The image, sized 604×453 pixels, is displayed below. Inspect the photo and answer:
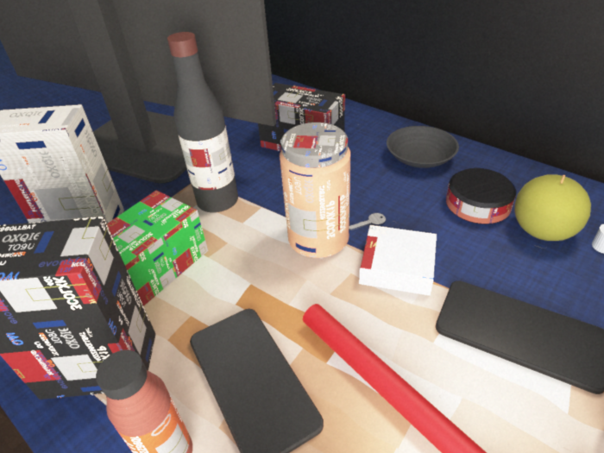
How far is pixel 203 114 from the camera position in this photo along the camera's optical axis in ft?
1.78

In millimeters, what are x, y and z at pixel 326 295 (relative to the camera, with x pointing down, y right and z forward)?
(78, 28, 520)

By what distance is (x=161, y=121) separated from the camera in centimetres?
82.3

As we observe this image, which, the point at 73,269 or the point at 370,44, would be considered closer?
the point at 73,269

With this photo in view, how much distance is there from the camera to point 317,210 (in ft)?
1.66

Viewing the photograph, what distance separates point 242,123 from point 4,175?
0.39 m

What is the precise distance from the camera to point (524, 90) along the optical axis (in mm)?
699

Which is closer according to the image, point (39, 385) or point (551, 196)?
point (39, 385)

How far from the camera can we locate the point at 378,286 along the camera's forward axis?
0.52 metres

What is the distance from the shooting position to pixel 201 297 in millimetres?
528

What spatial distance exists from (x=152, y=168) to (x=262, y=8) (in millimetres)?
307

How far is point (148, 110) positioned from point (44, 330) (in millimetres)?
596

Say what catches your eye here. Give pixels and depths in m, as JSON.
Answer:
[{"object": "can", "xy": [481, 196], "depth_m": 0.581}, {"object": "phone", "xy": [527, 336], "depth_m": 0.457}, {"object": "box", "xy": [54, 302], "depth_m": 0.354}, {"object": "bottle", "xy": [144, 414], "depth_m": 0.323}]

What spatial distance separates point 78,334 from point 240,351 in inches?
5.95

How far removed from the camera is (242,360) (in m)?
0.46

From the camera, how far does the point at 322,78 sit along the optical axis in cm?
96.0

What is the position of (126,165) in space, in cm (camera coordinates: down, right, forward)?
(-9.6, -27.6, 72.3)

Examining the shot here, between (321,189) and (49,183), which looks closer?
(321,189)
